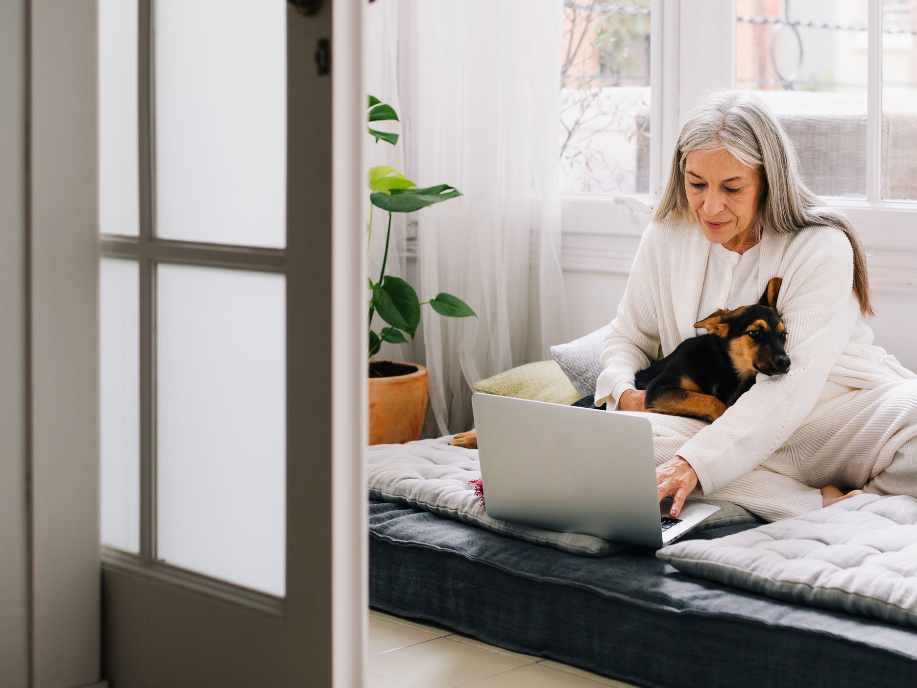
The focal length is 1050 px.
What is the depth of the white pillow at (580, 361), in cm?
280.5
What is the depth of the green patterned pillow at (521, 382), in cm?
285.9
